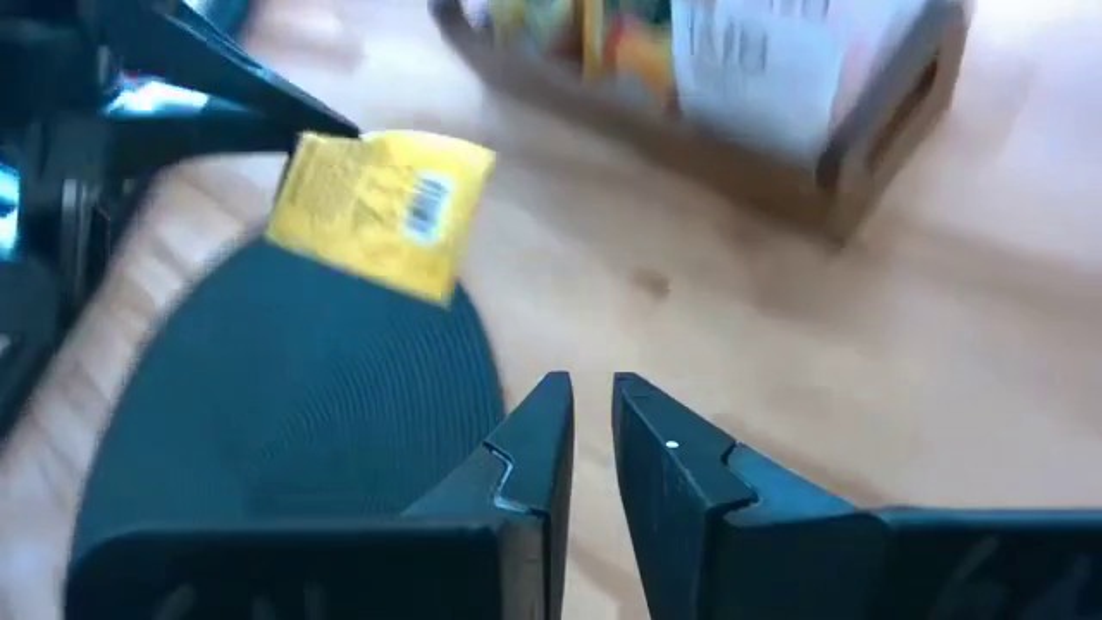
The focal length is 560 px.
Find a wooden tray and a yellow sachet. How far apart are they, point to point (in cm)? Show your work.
Wooden tray: at (789, 186), depth ~ 24.4 cm
Yellow sachet: at (381, 192), depth ~ 19.2 cm
Difference across the image ~ 16.3 cm
Depth difference = 24.4 - 19.2 = 5.2 cm
Straight-line distance = sqrt(difference across the image**2 + depth difference**2) = sqrt(16.3**2 + 5.2**2) = 17.1 cm
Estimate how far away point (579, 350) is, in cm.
26.7
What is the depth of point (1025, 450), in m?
0.18
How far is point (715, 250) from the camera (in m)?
0.25
